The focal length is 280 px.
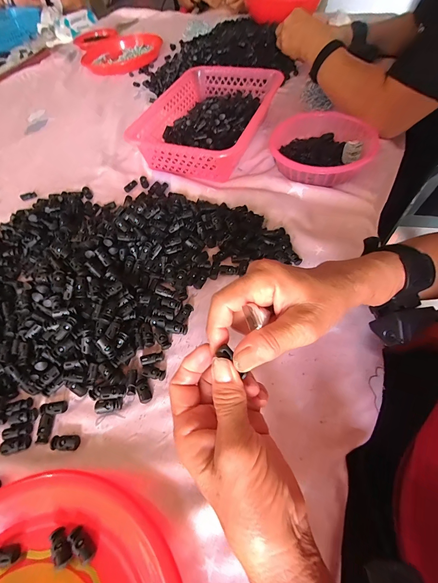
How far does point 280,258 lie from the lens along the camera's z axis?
0.40 meters

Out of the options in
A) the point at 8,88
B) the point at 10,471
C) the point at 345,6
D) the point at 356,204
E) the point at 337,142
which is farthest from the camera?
the point at 345,6

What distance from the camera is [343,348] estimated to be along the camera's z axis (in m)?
0.32

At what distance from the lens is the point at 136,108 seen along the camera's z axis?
0.66 m

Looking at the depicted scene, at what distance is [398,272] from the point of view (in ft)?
0.87

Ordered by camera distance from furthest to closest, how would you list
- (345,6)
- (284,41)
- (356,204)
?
(345,6), (284,41), (356,204)

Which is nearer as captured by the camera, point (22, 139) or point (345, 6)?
point (22, 139)

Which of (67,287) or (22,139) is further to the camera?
(22,139)

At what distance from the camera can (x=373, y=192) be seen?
44.6 centimetres

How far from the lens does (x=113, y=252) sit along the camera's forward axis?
39.0 centimetres

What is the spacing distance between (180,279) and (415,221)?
0.59m

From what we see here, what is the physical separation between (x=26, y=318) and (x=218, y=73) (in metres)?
0.60

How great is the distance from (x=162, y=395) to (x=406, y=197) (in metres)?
0.62

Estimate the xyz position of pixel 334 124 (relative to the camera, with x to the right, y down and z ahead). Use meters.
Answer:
(0.206, -0.299, 0.496)

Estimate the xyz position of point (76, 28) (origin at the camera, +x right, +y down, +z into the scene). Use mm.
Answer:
(-506, -933, 951)

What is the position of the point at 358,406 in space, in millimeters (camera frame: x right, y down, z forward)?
(143, 118, 297)

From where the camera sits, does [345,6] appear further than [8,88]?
Yes

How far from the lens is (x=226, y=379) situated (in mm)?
200

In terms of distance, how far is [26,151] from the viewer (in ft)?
1.94

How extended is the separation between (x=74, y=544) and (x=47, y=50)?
4.460 ft

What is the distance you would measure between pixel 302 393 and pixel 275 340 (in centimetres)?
13.4

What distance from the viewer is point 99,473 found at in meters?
0.27

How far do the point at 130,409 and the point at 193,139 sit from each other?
48.2 cm
